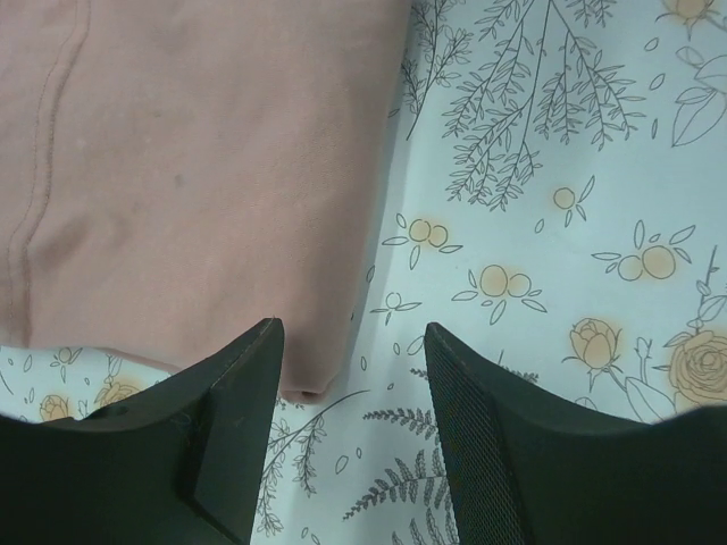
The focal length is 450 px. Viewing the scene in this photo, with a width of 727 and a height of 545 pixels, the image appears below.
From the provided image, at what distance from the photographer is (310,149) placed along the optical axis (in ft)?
0.594

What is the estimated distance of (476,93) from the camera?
18.7 centimetres

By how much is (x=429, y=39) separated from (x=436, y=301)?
0.115 m

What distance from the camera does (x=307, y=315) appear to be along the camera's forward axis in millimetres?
171

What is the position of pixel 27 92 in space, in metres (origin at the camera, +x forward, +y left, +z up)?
(0.208, 0.155, 0.087)

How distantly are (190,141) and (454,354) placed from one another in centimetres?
15.3

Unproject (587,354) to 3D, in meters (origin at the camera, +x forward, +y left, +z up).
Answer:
(0.170, -0.090, -0.030)

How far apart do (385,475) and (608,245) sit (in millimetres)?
127

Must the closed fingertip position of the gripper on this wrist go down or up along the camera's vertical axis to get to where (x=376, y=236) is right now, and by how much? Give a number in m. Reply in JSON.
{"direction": "up", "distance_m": 0.035}

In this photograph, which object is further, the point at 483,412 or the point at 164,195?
the point at 164,195

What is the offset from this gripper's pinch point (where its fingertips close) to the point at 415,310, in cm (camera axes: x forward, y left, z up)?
(3.6, -2.7, 0.4)

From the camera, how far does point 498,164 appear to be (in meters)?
0.183

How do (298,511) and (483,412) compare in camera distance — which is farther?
(298,511)

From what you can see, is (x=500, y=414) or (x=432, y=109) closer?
(x=500, y=414)

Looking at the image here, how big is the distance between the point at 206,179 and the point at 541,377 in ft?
0.527

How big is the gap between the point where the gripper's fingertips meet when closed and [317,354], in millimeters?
30

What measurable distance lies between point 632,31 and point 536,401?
0.172 meters

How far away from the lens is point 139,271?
19.8 centimetres

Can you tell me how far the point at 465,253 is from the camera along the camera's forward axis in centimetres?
18.3

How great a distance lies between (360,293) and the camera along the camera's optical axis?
0.192 meters

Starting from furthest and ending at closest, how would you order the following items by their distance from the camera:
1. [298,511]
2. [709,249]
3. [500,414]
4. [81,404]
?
[81,404] → [298,511] → [709,249] → [500,414]

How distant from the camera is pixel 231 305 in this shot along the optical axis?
0.181 metres

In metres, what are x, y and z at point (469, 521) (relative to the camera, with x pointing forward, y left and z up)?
(0.090, -0.024, -0.050)

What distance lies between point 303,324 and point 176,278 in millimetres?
64

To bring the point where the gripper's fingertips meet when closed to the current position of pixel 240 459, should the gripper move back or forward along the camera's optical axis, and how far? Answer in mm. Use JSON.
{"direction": "back", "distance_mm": 51}

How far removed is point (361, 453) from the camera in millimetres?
186

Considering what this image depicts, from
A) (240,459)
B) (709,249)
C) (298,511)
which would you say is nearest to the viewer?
(240,459)
